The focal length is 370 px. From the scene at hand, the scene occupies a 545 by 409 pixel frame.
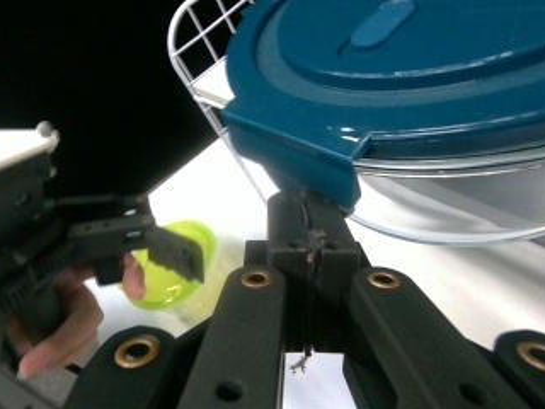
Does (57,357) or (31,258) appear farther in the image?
(57,357)

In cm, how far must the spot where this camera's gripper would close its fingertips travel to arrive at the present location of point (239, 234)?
33.8

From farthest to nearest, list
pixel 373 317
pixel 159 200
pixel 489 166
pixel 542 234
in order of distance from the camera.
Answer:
pixel 159 200 → pixel 542 234 → pixel 489 166 → pixel 373 317

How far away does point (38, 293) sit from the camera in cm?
20.8

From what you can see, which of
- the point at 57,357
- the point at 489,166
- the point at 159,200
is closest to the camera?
the point at 489,166

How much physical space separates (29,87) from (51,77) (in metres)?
0.059

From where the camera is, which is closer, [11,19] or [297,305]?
[297,305]

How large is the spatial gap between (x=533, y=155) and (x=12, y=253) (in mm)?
215

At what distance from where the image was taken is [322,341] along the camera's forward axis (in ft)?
0.278

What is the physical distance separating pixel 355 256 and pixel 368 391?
0.026 meters

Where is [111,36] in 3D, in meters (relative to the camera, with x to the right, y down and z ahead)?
(-0.416, -0.434, 0.939)

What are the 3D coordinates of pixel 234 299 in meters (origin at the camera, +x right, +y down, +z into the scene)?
(-0.007, 0.017, 0.066)

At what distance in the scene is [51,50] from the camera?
890 mm

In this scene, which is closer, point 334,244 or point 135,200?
point 334,244

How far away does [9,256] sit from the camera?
7.12 inches

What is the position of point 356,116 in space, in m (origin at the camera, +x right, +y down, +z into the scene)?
(0.022, -0.023, 0.099)

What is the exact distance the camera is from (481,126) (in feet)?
0.264

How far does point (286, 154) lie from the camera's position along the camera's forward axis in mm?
119

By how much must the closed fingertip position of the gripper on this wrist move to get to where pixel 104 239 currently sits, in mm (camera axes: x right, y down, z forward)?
(-101, 13, 95)

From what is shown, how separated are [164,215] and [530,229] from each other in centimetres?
46.7

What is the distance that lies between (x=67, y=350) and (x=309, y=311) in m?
0.206

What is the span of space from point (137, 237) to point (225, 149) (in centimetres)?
37.0

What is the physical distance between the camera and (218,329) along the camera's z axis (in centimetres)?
5.8

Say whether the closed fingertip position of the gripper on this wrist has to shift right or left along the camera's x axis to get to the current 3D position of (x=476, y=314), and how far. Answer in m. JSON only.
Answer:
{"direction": "right", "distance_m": 0.148}

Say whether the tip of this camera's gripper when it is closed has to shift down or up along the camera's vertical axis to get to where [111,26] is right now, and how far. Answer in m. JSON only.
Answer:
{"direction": "up", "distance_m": 0.462}

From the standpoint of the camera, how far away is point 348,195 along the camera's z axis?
101 millimetres

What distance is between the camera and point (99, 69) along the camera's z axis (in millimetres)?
961
